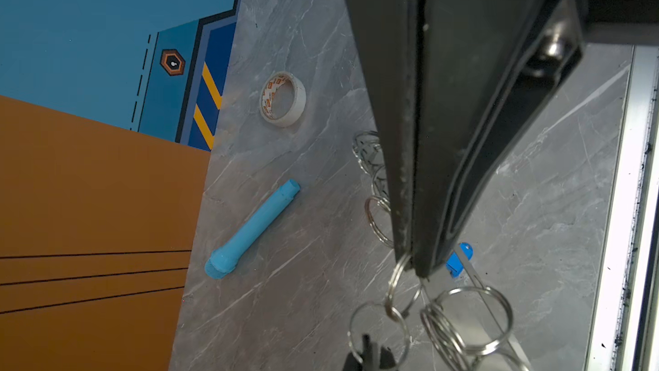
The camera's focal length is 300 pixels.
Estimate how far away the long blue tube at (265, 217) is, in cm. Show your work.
True size ≈ 23.2 cm
Edges: (209, 275), (298, 185)
Size in the image = √((298 - 209)² + (275 - 185)²) = 127 px
Distance from the camera = focal length · true size / size in the image = 300 · 23.2 / 127 = 54.8 cm
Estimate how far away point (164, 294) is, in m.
0.622
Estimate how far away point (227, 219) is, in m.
0.616
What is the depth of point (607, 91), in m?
0.354
